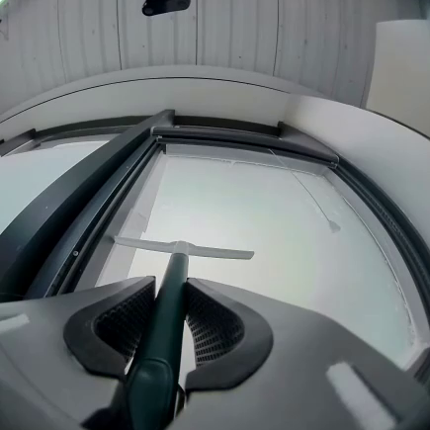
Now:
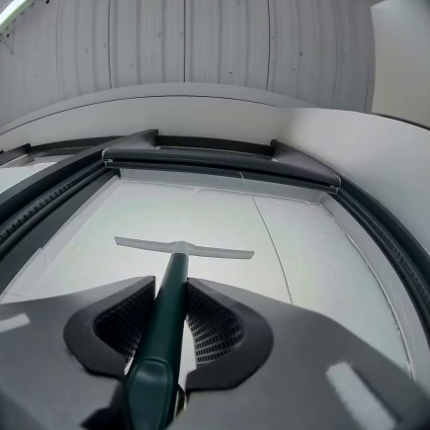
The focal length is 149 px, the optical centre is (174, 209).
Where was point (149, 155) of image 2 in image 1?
[196, 133]
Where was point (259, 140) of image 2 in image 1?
[267, 122]
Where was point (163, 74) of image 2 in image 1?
[175, 56]
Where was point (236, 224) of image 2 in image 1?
[270, 186]
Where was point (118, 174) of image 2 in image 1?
[162, 150]
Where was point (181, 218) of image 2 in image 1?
[232, 182]
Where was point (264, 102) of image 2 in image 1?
[271, 87]
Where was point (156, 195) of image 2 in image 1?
[204, 166]
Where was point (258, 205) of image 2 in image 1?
[279, 174]
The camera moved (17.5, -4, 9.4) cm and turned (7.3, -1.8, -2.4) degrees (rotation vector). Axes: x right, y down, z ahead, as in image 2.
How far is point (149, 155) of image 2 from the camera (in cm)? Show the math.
Same point in image 1: (196, 133)
Lens distortion: too large to triangulate
Depth: about 41.8 cm
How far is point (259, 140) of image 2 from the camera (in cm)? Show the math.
Same point in image 1: (267, 122)
Lens distortion: too large to triangulate
Depth: about 93.4 cm
